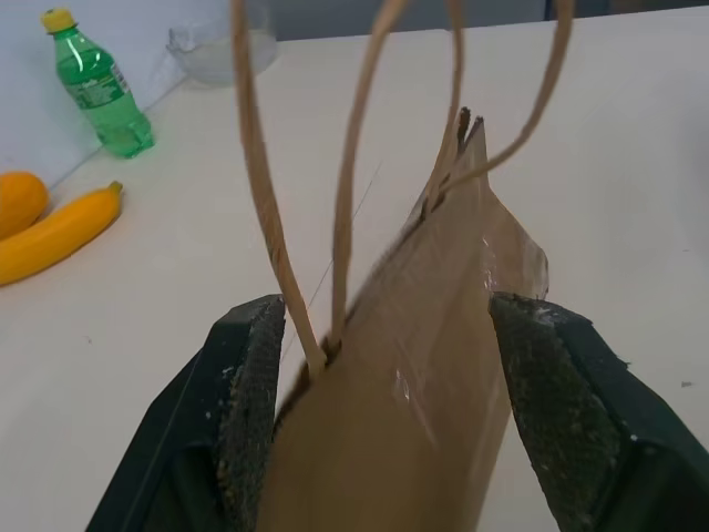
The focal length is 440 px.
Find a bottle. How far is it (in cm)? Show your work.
Location: (100, 93)
Endpoints: (71, 97), (117, 66)
Apparent size = √((117 − 71)² + (97 − 66)²) = 55 px
Real size ≈ 6.1 cm
Depth = focal length × real size / apparent size = 440 × 6.1 / 55 = 48.8 cm
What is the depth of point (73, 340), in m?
0.340
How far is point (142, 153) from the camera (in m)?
0.543
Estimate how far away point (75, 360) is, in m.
0.324
